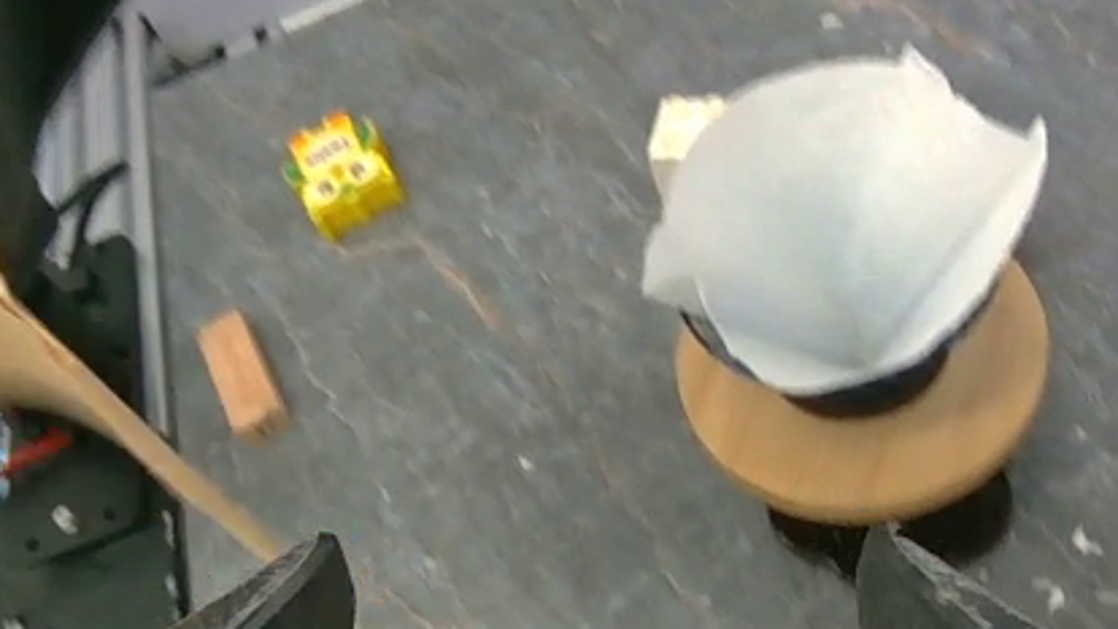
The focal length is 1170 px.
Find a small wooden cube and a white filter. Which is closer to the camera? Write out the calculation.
Small wooden cube: at (228, 338), depth ~ 57.6 cm
White filter: at (846, 209), depth ~ 35.6 cm
Depths: 35.6 < 57.6
Closer to the camera: white filter
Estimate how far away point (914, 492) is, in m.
0.351
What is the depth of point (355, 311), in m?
0.581
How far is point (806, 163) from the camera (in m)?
0.348
